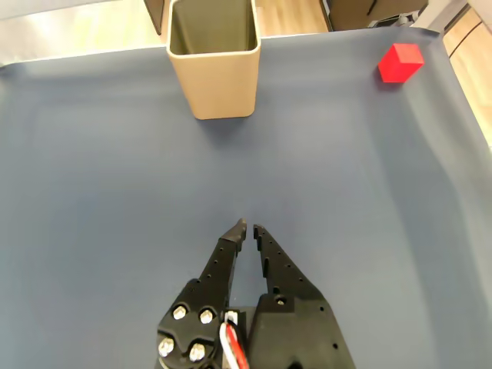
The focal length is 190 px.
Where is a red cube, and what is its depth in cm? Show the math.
Location: (403, 59)
Endpoints: (388, 51), (411, 75)
Apparent span = √((411 - 388)² + (75 - 51)²) = 33 px
True span ≈ 4.6 cm
Depth = focal length · true span / apparent span = 190 · 4.6 / 33 = 26.5 cm
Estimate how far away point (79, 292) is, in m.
0.202
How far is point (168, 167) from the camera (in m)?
0.243
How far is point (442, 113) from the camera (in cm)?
26.0
